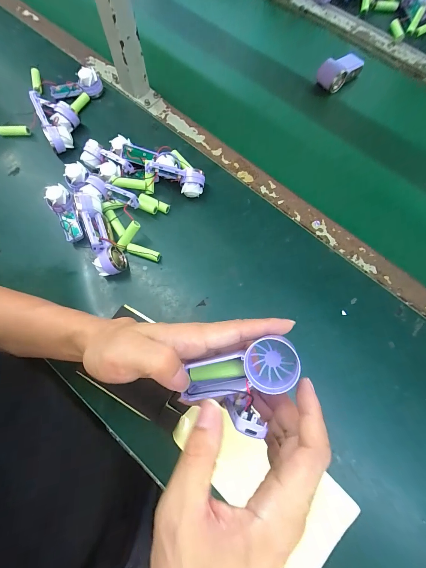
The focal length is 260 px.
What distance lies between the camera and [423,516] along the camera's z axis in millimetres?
316

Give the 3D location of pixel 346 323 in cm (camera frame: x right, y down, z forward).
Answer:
(19.2, 5.7, 38.0)

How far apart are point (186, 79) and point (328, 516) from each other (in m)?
0.746

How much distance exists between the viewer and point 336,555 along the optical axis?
11.96 inches

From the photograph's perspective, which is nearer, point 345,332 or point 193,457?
point 193,457

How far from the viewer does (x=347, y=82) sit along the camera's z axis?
0.523m

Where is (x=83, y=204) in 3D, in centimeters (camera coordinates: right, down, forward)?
(-19.1, -11.7, 38.8)

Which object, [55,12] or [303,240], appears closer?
[303,240]

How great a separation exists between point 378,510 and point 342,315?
0.774 ft

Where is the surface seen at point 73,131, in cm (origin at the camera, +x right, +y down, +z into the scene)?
(-25.3, -27.6, 47.7)

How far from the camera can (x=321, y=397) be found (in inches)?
14.13

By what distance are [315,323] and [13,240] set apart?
0.488 metres

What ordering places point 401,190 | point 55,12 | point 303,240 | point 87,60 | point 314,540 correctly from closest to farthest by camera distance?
point 314,540
point 303,240
point 401,190
point 87,60
point 55,12

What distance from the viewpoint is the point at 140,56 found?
466 millimetres

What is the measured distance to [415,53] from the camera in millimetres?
536

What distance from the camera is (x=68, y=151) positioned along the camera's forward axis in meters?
0.471

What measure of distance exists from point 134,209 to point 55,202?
0.118 metres

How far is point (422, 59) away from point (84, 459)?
89.0 cm

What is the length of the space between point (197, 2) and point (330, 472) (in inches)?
41.08

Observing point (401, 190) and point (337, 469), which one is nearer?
point (337, 469)

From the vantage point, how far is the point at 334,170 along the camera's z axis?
54.3cm

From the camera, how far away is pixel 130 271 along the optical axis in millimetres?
398

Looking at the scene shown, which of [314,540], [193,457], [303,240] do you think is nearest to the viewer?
[193,457]
